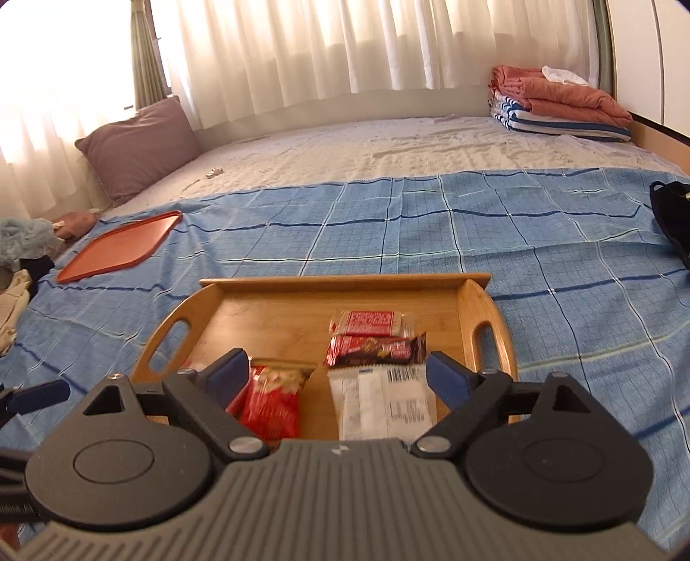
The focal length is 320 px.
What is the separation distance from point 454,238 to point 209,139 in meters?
1.581

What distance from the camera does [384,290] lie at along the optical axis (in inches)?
14.57

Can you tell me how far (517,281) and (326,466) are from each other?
372 millimetres

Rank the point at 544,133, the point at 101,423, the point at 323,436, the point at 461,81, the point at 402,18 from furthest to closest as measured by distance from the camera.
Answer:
1. the point at 461,81
2. the point at 402,18
3. the point at 544,133
4. the point at 323,436
5. the point at 101,423

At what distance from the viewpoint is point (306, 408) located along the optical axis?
260mm

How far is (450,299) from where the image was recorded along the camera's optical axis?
0.342 meters

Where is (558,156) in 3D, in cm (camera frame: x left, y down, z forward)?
(-61.6, -33.8, 71.9)

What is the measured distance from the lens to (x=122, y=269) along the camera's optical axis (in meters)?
0.561

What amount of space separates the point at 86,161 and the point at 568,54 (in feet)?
7.463

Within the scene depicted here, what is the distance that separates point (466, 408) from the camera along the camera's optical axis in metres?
0.070

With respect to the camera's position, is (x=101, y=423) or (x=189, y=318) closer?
(x=101, y=423)

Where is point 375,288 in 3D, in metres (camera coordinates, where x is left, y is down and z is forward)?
(-0.039, 0.015, 0.371)

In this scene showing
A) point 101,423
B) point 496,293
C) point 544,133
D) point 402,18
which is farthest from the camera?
point 402,18

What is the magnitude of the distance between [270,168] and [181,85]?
3.417ft

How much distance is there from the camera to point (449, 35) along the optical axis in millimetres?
1057

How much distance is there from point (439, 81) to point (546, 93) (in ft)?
1.676

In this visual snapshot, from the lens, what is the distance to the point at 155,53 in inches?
48.37

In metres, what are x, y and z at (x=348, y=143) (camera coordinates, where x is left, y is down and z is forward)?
(-0.023, -0.462, 1.065)

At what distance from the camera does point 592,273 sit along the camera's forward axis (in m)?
0.325

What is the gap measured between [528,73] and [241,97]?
1.368 metres

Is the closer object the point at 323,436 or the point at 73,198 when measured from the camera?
the point at 323,436

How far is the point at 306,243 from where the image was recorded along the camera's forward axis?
1.669ft

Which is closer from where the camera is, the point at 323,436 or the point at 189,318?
the point at 323,436
